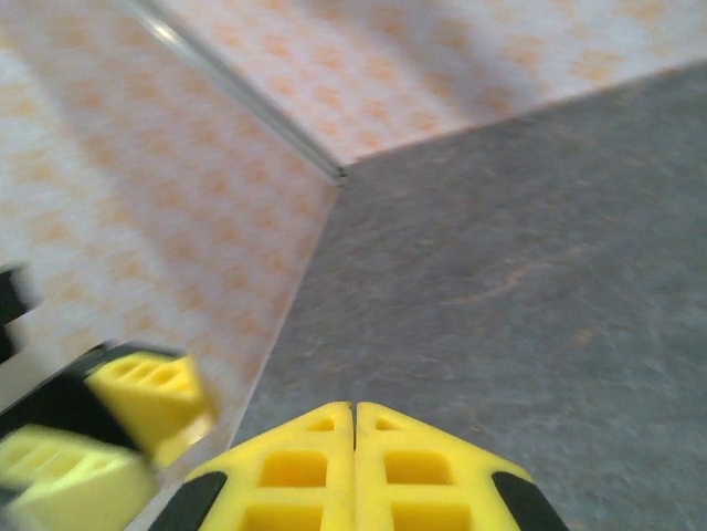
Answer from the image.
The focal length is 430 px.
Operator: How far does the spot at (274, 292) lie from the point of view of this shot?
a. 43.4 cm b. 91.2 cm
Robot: b
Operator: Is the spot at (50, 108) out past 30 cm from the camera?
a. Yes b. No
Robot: a
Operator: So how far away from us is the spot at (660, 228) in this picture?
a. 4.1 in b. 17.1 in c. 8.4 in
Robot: b
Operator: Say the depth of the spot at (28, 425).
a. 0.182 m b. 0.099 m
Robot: a
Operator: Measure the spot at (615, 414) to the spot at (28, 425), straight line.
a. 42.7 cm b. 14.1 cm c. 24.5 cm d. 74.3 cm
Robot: a
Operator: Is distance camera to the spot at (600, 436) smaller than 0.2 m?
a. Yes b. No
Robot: b
